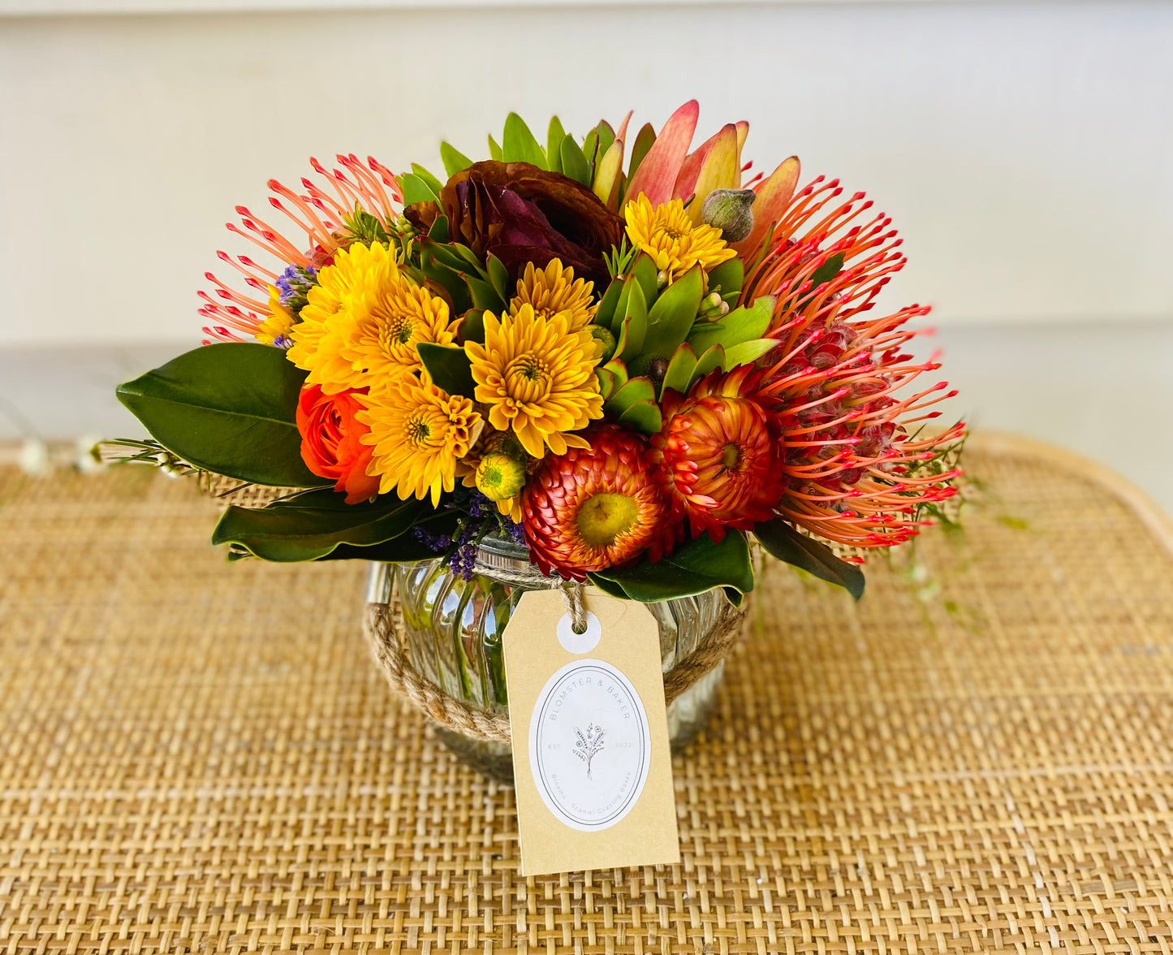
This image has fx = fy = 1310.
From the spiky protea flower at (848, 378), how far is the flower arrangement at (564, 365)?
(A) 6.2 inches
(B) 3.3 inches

B

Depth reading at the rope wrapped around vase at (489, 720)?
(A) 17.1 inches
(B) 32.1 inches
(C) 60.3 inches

A

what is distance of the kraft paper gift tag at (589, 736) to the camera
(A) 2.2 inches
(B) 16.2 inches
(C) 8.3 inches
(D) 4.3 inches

B

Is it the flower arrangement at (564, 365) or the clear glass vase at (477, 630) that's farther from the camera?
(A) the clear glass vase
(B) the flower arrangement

A

